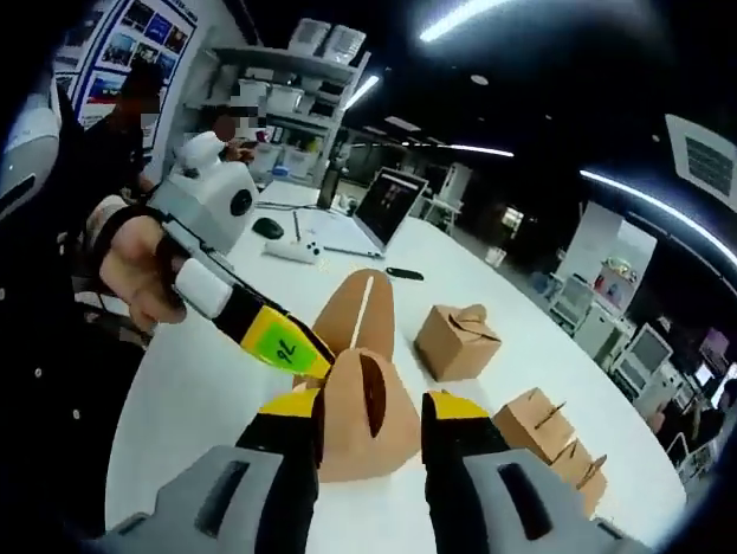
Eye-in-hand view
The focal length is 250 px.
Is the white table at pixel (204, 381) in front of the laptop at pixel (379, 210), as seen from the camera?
Yes.
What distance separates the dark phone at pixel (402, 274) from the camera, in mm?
Around 661 millimeters.
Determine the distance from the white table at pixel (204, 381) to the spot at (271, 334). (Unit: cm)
Around 19.1 centimeters.
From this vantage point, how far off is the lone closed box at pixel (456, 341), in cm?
Around 33.1 centimeters.
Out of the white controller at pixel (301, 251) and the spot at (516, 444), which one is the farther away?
The white controller at pixel (301, 251).
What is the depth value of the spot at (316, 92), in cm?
Around 263.1 centimeters.
